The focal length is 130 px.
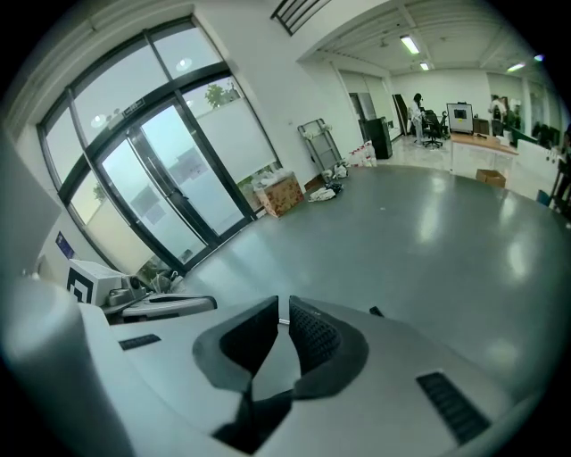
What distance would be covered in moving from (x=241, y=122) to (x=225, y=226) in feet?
5.57

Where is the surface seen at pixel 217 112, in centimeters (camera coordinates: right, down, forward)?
(-101.2, -177.9, 152.9)

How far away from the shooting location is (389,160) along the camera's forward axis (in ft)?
8.57

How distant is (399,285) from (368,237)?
47.5cm

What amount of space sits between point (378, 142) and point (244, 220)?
11.975 feet

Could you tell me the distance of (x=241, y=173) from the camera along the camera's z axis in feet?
6.66

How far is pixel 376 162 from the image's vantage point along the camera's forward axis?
7.007 ft

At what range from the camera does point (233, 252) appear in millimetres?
1832

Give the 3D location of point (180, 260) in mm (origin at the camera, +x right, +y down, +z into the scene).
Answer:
(-1695, 486, 1875)

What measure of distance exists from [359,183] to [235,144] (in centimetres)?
198.5

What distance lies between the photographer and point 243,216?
224.6cm

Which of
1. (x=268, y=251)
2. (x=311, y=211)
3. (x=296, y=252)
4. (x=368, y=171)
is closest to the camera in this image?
(x=296, y=252)

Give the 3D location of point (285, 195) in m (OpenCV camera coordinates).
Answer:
(0.005, -0.529, 1.992)

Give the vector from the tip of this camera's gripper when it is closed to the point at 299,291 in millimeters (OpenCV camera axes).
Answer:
(117, 405, 860)

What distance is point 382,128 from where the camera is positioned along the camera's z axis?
2355mm

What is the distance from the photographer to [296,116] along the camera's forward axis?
1.86 m

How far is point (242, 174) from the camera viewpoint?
6.696ft

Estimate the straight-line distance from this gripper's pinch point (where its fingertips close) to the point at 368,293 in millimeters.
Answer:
885

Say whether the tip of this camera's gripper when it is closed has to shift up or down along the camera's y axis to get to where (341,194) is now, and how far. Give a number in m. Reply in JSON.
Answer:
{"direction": "up", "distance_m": 0.564}

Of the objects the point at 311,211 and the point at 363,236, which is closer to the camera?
the point at 363,236

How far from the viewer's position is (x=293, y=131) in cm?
193.2

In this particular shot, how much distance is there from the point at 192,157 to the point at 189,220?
0.93 m

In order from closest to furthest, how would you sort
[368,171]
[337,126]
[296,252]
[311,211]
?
[296,252]
[311,211]
[368,171]
[337,126]

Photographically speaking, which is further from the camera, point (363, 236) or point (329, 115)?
point (329, 115)

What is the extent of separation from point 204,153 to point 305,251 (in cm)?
191.3

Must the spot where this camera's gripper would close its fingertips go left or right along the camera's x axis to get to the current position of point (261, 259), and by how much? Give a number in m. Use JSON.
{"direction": "left", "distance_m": 0.241}

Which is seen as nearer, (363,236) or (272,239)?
(363,236)
